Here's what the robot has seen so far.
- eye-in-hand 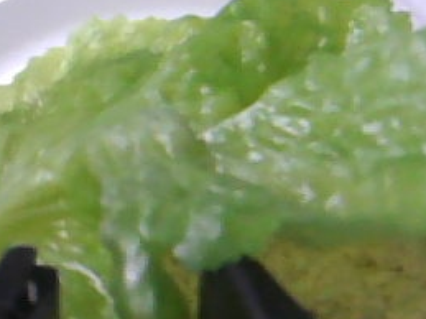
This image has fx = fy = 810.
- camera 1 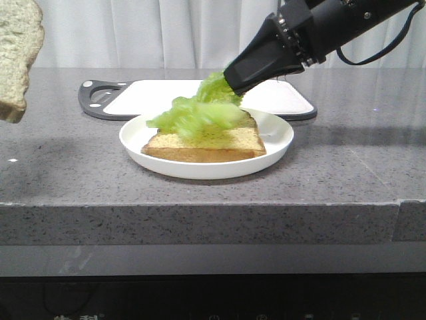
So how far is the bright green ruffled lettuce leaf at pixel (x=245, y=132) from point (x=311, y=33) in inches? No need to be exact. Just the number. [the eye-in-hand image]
1
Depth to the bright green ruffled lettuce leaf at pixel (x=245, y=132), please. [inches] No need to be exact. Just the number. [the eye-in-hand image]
5
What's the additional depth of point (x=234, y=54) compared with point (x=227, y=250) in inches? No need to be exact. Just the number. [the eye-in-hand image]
1
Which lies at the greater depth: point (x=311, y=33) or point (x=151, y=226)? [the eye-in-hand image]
point (x=311, y=33)
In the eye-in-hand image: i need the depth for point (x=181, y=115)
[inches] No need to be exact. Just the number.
5
